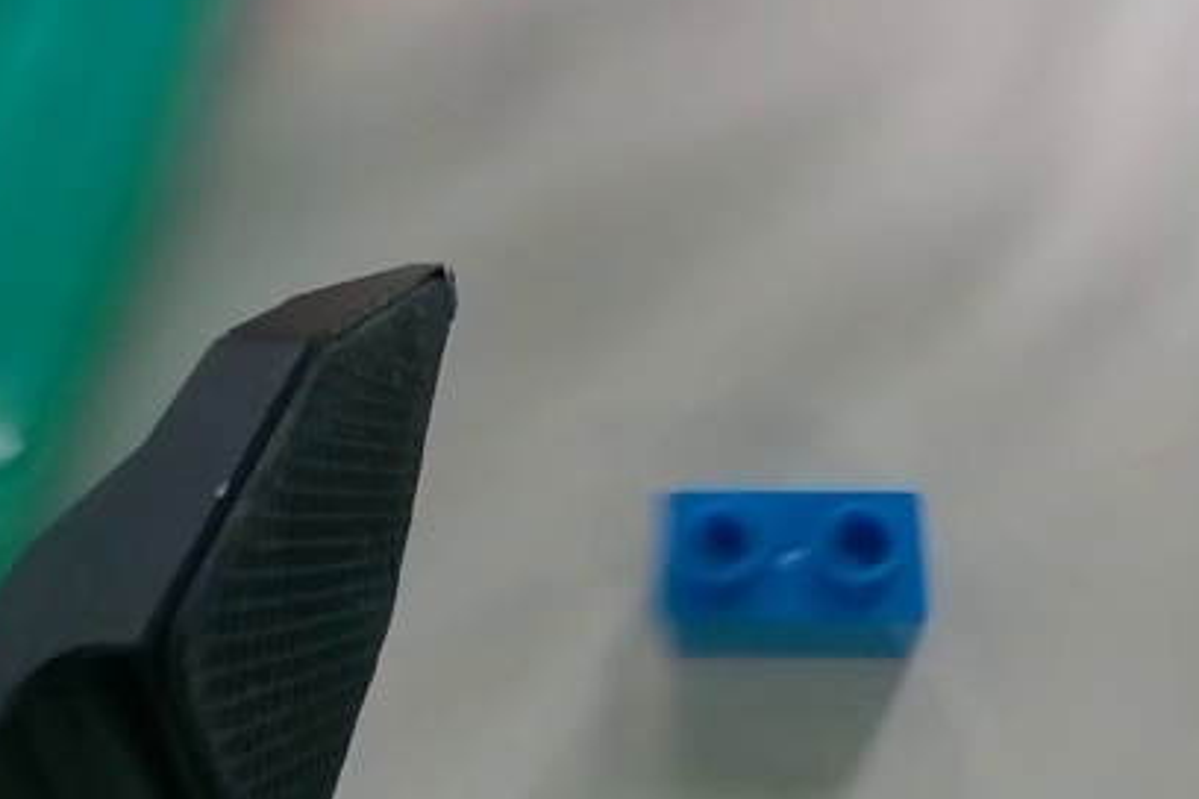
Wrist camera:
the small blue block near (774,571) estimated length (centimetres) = 3.3
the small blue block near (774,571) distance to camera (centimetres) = 14.7
